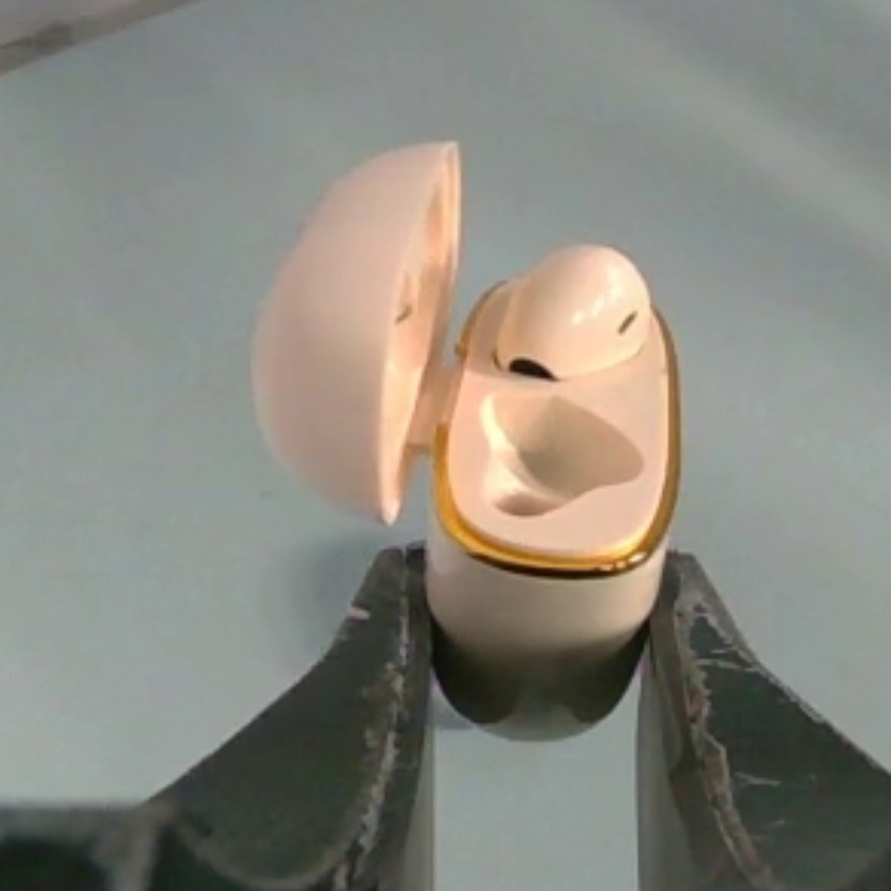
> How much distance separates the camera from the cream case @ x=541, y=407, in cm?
It's about 13 cm away.
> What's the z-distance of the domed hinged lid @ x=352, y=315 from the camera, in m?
Approximately 0.12 m.
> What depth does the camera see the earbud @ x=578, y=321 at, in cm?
The earbud @ x=578, y=321 sits about 13 cm away.
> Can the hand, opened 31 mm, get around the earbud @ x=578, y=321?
yes
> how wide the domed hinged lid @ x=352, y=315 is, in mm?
I'd put it at 17 mm.
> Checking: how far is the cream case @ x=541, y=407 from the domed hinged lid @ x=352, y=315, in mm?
Best guess: 21 mm.
